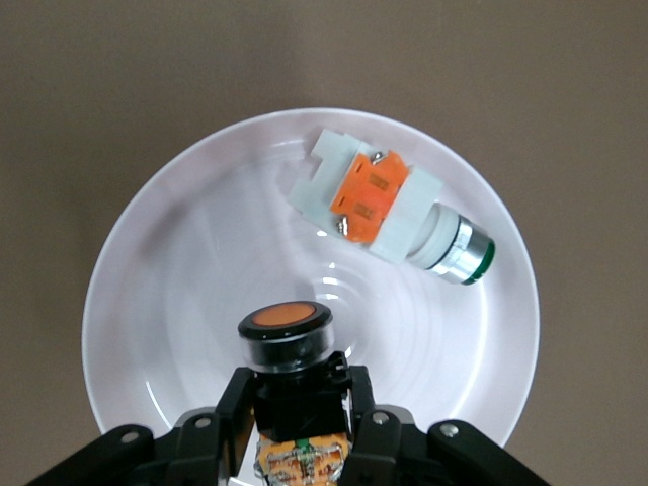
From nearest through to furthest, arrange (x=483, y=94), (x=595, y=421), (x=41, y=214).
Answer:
(x=41, y=214)
(x=483, y=94)
(x=595, y=421)

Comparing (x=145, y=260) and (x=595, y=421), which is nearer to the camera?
(x=145, y=260)

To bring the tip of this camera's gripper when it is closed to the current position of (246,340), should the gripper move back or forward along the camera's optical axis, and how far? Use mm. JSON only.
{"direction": "back", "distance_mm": 26}

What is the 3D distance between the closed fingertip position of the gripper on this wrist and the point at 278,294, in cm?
4.0

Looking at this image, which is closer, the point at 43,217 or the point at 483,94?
the point at 43,217

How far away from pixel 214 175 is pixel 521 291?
13.9cm

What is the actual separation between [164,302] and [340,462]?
93 millimetres

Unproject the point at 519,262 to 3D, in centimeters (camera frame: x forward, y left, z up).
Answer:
(16.7, -8.3, -0.8)

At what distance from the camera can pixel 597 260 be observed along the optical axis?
190 millimetres

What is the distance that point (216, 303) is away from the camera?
16.4 cm

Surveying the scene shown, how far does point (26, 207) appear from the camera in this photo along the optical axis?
15.4 centimetres

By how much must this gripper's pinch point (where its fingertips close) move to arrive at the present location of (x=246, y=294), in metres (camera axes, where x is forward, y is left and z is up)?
(0.001, 0.023, 0.039)

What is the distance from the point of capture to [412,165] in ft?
0.474

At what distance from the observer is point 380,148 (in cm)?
15.6

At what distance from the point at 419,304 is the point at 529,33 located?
0.132m

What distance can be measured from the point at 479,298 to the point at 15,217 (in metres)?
0.196

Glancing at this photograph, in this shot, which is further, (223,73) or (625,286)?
(625,286)

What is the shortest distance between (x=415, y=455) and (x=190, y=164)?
0.124 m

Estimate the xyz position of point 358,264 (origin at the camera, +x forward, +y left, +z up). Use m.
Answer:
(0.171, -0.014, -0.009)

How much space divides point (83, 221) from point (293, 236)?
85 mm

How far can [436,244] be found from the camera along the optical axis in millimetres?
150

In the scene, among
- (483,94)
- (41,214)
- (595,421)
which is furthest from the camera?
(595,421)

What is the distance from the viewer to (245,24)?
159 millimetres

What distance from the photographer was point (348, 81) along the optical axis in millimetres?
167

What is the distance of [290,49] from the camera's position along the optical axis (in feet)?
0.533

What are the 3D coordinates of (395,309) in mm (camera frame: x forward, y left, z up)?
(175, -31, -29)

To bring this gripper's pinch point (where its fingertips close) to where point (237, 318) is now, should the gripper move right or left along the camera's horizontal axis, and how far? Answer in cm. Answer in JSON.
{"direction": "left", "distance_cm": 2.7}
